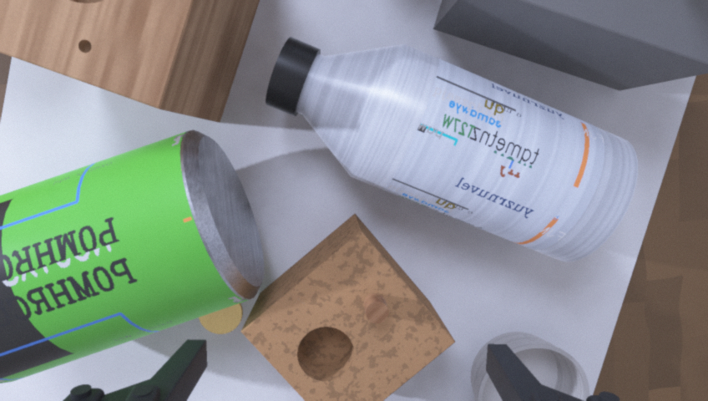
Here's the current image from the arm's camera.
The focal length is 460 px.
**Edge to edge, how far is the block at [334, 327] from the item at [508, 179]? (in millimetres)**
Approx. 18mm.

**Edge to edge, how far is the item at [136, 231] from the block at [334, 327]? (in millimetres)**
Approx. 6mm.

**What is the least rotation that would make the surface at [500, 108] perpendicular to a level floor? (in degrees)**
Approx. 56 deg.

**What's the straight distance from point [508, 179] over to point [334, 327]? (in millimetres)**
Approx. 98mm.

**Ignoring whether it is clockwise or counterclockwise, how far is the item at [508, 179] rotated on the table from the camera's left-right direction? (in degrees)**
Approx. 22 deg.

